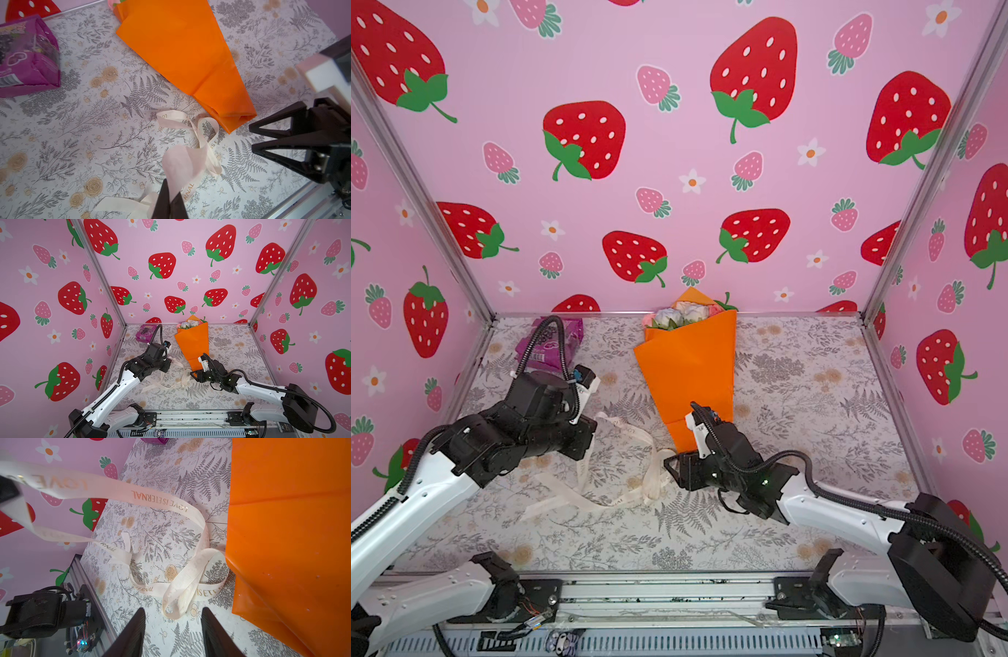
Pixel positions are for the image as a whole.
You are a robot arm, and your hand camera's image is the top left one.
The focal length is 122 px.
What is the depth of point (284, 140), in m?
0.161
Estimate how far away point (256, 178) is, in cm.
29.7
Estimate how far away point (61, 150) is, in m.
0.288
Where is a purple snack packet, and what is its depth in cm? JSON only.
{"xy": [28, 56], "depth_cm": 26.6}
